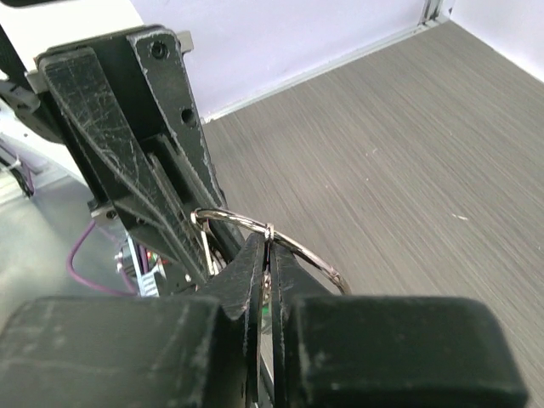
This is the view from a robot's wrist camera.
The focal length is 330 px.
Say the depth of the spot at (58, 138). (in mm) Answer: 268 millimetres
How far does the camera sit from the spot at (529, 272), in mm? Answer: 472 millimetres
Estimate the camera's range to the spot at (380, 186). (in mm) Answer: 579 millimetres
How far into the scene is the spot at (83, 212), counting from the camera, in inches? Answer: 25.0 inches
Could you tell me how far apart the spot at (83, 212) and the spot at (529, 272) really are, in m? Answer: 0.754 metres
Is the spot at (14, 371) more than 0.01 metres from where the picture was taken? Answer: Yep
